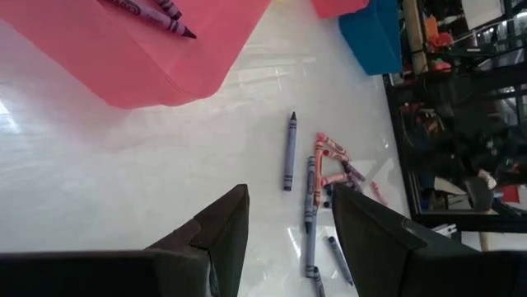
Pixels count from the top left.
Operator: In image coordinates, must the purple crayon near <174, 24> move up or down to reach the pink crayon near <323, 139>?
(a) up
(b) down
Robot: (b) down
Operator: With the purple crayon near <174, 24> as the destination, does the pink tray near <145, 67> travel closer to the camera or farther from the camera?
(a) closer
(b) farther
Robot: (b) farther
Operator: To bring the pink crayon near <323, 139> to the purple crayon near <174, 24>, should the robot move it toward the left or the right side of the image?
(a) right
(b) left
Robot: (b) left
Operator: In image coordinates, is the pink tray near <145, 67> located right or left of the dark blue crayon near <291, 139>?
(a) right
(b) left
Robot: (b) left
